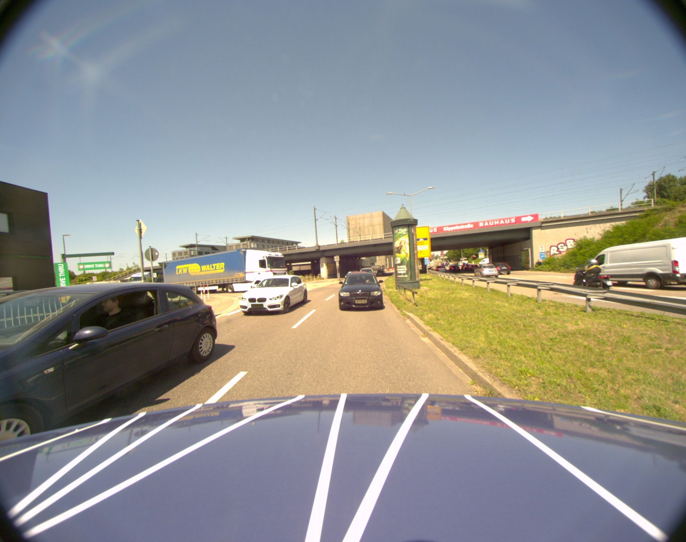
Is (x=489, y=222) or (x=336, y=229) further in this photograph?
(x=336, y=229)

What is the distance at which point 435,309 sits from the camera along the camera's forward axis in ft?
29.3

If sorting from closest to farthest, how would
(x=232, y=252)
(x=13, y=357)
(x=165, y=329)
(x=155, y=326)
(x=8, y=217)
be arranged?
(x=13, y=357)
(x=165, y=329)
(x=155, y=326)
(x=8, y=217)
(x=232, y=252)

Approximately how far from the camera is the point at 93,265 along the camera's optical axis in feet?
41.3

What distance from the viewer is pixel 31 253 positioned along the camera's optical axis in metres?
13.8

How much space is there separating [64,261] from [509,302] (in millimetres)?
21404

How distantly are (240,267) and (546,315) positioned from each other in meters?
22.1

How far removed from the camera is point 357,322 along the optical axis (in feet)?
25.2

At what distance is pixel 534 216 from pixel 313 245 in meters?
37.2

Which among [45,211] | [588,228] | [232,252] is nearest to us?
[45,211]

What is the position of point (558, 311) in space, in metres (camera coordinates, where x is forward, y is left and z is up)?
(7.46, -6.63, -1.16)

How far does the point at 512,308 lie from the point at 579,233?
33.5 meters

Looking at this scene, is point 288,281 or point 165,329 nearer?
point 165,329

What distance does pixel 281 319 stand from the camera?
861 cm

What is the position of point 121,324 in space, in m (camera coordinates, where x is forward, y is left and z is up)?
(3.24, 3.00, -0.68)

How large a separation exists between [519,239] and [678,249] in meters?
30.2

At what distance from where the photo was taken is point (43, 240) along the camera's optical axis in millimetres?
14396

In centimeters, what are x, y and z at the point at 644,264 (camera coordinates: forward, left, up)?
(1271, -1580, 50)

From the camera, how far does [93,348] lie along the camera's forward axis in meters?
2.40

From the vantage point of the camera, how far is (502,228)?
3457cm

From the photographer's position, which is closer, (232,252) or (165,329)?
(165,329)

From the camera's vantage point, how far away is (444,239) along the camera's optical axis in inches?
1590

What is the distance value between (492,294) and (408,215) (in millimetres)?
6456
